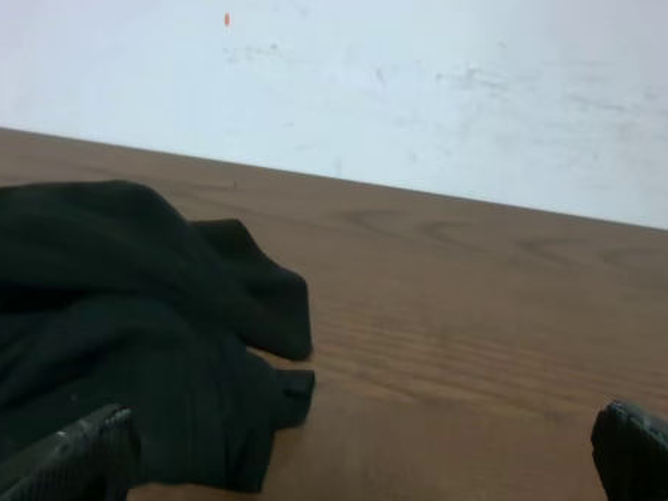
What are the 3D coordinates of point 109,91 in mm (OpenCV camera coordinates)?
(-271, -193, 608)

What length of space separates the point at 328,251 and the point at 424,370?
16.7 cm

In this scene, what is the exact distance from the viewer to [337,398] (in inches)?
12.31

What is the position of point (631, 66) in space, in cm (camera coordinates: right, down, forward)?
(33.1, -20.5, 51.5)

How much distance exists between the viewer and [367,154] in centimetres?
60.5

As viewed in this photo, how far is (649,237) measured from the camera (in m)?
0.571

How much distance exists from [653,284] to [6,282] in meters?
0.552

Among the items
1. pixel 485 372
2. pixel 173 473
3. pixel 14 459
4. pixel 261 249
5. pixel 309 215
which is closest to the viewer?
pixel 14 459

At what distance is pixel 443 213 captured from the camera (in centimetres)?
56.6

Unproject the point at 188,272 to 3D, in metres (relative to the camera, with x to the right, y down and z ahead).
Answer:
(-0.093, 0.014, 0.321)

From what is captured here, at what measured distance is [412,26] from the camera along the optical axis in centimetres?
52.6

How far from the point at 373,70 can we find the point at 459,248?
0.228 metres

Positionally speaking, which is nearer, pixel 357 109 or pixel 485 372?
pixel 485 372

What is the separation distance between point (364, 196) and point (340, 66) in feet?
0.494

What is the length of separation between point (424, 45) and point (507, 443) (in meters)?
0.424

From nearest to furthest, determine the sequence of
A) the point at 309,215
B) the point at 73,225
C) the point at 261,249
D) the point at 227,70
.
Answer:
the point at 73,225 → the point at 261,249 → the point at 309,215 → the point at 227,70

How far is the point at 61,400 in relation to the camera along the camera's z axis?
0.270 metres

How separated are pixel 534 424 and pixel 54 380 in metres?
0.291

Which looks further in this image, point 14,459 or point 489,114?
point 489,114

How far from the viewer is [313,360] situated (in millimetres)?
340

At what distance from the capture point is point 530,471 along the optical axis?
27.7cm

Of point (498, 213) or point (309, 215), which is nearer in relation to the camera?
point (309, 215)

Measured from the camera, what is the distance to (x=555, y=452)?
0.289m
